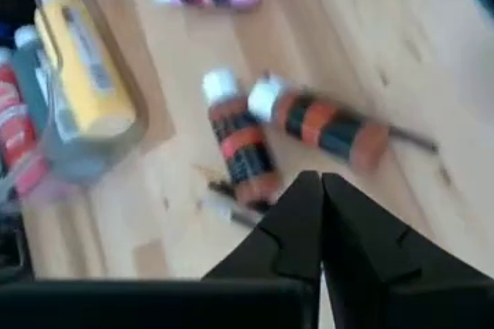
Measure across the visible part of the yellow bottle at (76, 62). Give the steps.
Physical span ≈ 4.3 cm
Edge pixels: (58, 70), (105, 50)
Span in pixels = √((105 − 58)² + (70 − 50)²) = 51 px
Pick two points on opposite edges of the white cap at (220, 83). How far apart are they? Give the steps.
Physical span ≈ 2.7 cm
Edge pixels: (203, 90), (235, 78)
Span in pixels = √((235 − 203)² + (90 − 78)²) = 34 px
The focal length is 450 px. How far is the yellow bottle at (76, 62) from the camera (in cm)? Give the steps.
Depth = focal length × physical span / span in pixels = 450 × 4.3 / 51 = 37.9 cm
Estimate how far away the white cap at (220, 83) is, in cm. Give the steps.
Depth = focal length × physical span / span in pixels = 450 × 2.7 / 34 = 35.7 cm
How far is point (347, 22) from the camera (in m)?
0.325
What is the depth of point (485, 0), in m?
0.170
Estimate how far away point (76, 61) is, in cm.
38.9
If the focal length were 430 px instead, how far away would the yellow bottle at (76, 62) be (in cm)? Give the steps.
Depth = focal length × physical span / span in pixels = 430 × 4.3 / 51 = 36.3 cm
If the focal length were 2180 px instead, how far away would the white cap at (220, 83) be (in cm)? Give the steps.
Depth = focal length × physical span / span in pixels = 2180 × 2.7 / 34 = 173.1 cm
